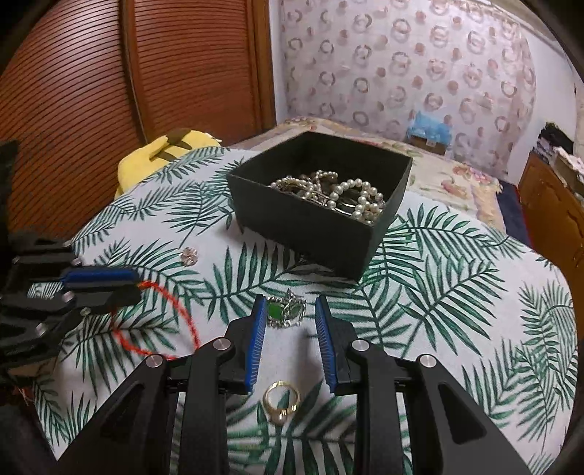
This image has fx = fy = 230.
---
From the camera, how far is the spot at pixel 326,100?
about 177.1 centimeters
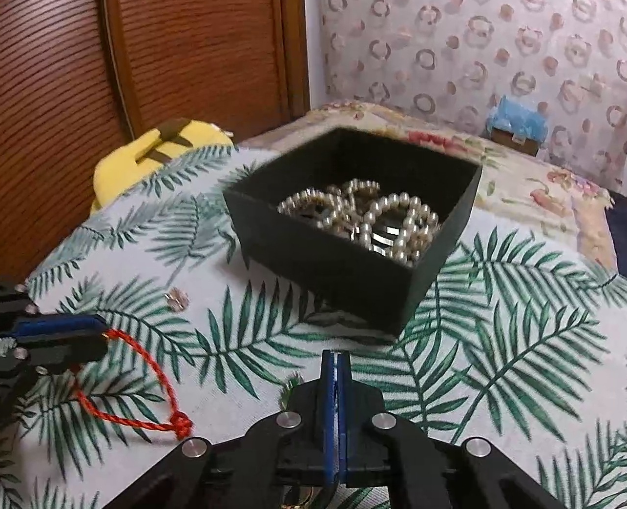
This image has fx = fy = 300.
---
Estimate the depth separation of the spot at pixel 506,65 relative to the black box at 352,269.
about 113.5 centimeters
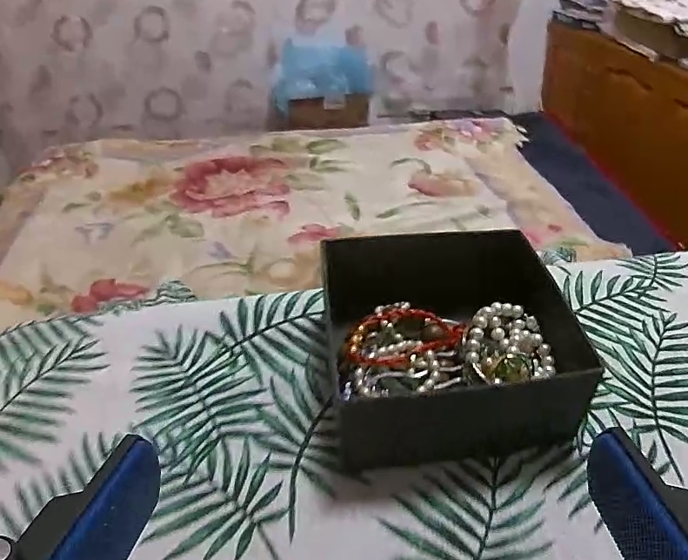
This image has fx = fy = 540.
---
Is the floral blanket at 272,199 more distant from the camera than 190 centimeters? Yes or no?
no
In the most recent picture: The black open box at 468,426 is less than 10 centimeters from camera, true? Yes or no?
no
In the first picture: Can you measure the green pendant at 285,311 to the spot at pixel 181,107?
about 99.4 centimeters
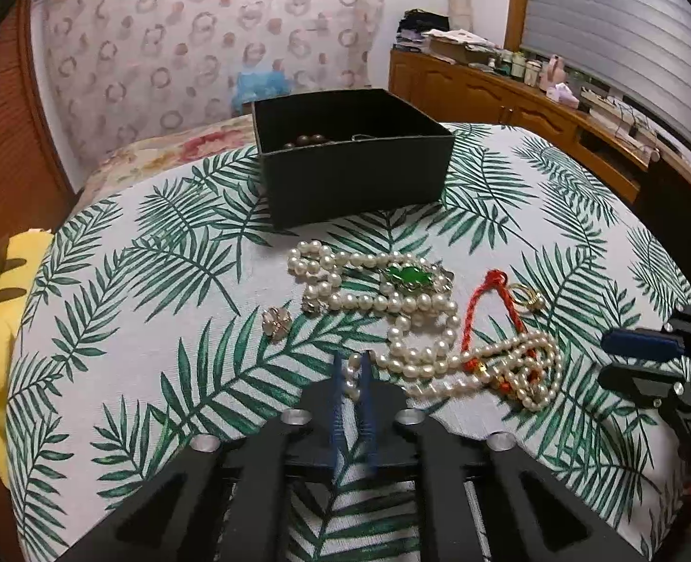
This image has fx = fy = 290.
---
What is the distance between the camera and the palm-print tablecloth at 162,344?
about 13.4 centimeters
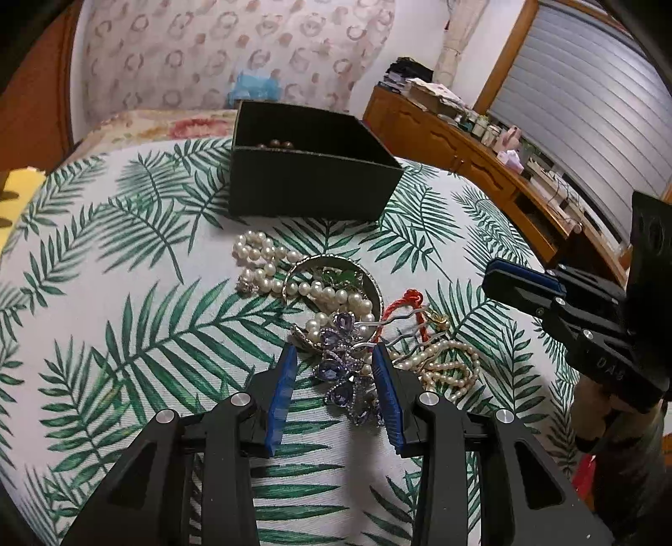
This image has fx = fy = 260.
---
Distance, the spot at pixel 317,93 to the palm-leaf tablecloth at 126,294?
about 214.5 centimeters
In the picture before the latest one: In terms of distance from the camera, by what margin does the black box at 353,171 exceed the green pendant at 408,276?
about 2.3 centimeters
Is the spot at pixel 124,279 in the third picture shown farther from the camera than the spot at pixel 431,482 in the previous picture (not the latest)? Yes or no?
yes
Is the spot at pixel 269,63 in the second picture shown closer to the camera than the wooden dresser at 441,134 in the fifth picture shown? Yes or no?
yes
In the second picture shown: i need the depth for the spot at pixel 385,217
about 19.2 centimeters
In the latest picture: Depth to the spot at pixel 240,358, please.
about 12.1 centimeters
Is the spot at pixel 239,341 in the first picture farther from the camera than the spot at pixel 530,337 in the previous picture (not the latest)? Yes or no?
no
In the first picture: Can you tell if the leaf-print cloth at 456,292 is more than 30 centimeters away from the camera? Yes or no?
no
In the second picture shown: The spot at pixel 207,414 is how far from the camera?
about 13.4 centimeters
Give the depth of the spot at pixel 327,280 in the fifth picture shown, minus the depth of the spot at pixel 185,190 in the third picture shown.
-100.6 centimeters
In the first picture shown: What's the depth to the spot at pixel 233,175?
about 17.3 centimeters
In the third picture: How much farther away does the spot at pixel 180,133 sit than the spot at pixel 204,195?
about 90.2 centimeters
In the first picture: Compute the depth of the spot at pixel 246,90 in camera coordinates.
about 101.4 centimeters
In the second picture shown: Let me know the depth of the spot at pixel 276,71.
about 112.7 centimeters
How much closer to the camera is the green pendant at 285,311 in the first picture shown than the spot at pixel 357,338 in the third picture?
15.1 centimeters
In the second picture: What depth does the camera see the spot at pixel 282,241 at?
about 17.1 centimeters
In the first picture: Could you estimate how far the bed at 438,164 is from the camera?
about 92.8 centimeters
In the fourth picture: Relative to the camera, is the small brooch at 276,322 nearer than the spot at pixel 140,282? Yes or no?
yes
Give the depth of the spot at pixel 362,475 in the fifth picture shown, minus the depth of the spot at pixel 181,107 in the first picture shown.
-64.3 centimeters
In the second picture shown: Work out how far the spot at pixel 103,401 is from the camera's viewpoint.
about 13.9 centimeters
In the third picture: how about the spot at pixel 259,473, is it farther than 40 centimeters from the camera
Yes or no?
no
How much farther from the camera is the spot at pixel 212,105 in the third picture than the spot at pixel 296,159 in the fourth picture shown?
185.4 centimeters
